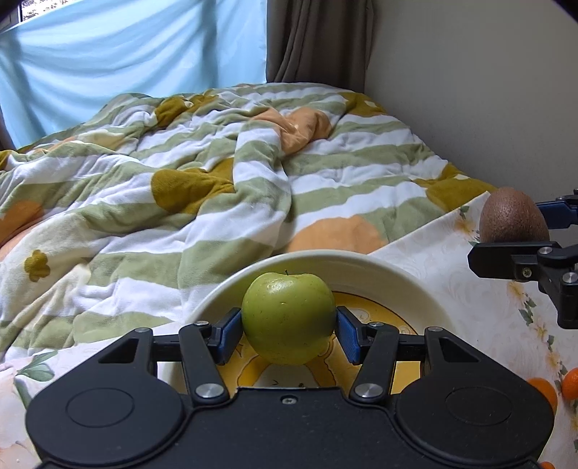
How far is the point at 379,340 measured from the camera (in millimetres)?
90

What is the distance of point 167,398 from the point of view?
54 mm

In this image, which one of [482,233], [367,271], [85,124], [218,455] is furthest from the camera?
[85,124]

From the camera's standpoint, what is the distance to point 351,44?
0.925 metres

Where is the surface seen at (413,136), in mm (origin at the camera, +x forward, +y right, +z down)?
(717, 381, -359)

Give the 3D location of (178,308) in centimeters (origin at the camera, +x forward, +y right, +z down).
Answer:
(35.9, -16.0, 8.2)

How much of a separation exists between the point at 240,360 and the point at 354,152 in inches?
24.79

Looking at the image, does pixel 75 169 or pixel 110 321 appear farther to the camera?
pixel 75 169

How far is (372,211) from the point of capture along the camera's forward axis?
18.37 inches

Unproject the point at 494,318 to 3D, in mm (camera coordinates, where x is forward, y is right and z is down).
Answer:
(195, 194, 63)

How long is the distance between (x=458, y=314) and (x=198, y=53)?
1.303 meters

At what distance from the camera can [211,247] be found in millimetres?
382

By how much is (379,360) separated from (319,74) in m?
1.310

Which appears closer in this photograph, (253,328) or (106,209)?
(253,328)

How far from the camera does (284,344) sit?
127mm

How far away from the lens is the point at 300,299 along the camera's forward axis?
0.421 ft

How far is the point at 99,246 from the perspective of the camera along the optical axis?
42.5cm

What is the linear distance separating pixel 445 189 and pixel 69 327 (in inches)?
30.02

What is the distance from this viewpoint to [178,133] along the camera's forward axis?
2.220 feet

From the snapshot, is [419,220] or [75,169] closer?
[419,220]

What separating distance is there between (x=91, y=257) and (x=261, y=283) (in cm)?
45.7

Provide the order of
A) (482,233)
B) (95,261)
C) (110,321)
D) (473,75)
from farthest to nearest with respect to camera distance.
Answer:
(473,75), (95,261), (110,321), (482,233)

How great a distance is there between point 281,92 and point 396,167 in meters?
0.541
